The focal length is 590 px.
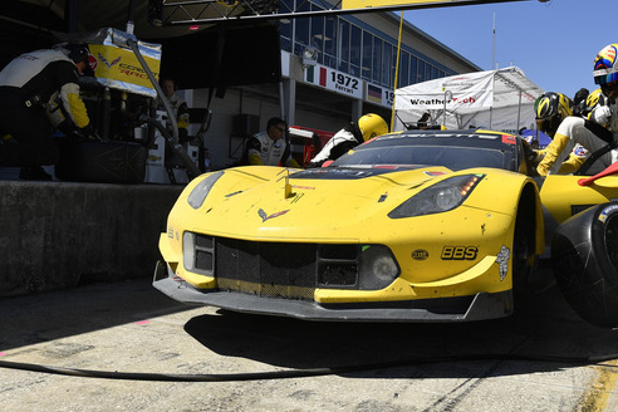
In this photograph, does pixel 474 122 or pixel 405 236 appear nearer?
pixel 405 236

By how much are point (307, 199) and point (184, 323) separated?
1.23 m

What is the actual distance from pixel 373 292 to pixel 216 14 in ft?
26.4

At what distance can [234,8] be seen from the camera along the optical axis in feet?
30.9

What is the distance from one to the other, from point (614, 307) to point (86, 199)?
13.0ft

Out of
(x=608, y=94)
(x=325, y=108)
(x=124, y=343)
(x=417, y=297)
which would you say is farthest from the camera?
(x=325, y=108)

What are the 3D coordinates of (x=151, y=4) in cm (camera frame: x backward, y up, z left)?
(-894, 297, 229)

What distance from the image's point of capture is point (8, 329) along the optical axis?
3520mm

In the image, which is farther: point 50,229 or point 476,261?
point 50,229

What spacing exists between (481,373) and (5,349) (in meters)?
2.30

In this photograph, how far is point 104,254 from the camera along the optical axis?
510cm

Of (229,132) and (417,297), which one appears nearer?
(417,297)

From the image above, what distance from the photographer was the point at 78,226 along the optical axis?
4887mm

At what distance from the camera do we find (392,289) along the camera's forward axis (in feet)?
8.56

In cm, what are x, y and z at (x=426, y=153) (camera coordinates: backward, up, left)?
(-408, 37, -83)

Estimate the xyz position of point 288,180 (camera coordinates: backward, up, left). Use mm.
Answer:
(-3201, 140, 104)

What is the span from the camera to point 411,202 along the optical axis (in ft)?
9.18

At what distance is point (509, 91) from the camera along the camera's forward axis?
40.6 ft

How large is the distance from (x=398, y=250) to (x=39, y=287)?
10.1 feet

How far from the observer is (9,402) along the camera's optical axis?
238 cm

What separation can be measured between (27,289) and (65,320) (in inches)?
37.8

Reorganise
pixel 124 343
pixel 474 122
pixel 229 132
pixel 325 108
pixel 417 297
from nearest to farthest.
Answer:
pixel 417 297, pixel 124 343, pixel 474 122, pixel 229 132, pixel 325 108

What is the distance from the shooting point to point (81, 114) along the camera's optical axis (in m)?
5.74
